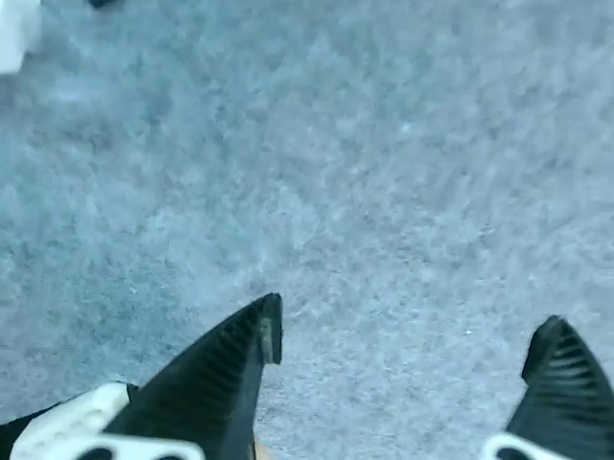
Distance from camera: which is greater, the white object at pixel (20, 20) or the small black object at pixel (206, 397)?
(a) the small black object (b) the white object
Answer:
b
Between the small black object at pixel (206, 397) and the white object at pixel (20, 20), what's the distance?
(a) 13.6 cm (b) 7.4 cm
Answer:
a
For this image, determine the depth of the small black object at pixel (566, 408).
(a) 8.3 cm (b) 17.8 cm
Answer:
a
